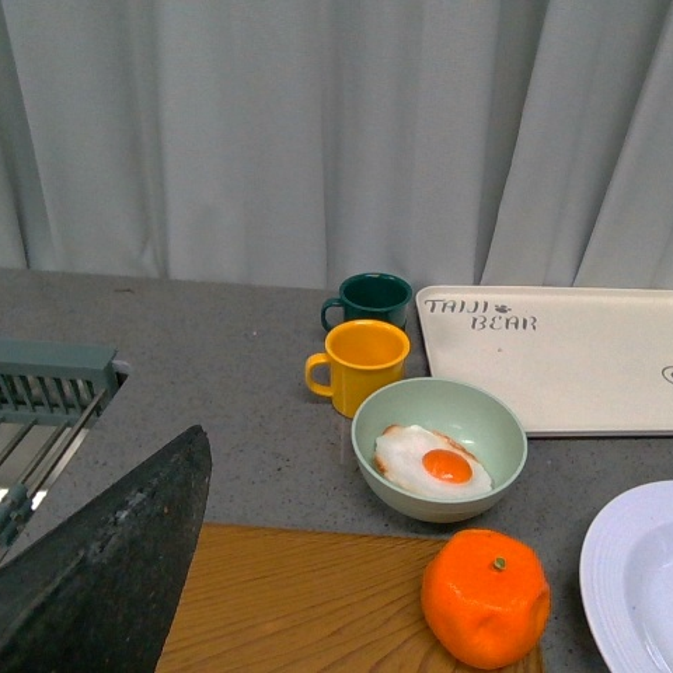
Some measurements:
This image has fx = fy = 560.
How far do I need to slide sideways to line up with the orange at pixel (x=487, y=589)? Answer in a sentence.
With respect to the gripper tips, the lateral displacement of the orange at pixel (x=487, y=589) is 4.5 cm to the right.

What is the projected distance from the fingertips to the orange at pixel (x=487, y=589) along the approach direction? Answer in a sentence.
Looking down the gripper's axis, the fingertips are behind the orange at pixel (x=487, y=589) by 12.1 cm.

